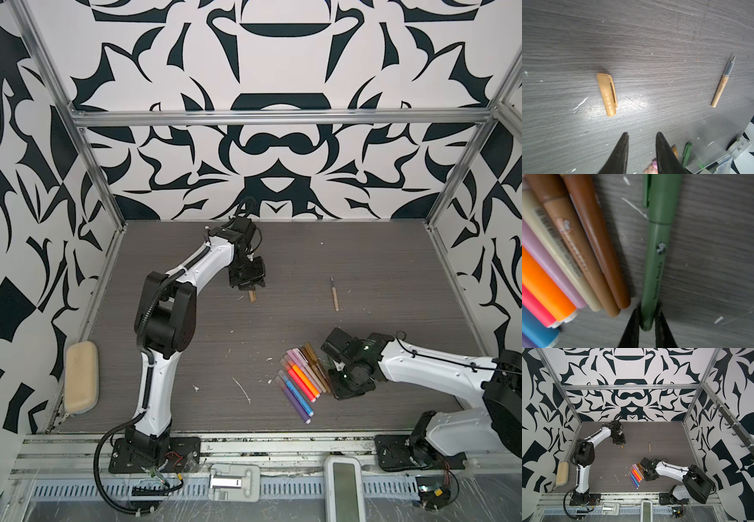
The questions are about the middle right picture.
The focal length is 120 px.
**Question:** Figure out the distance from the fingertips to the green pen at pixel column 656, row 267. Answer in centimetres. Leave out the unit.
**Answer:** 4.7

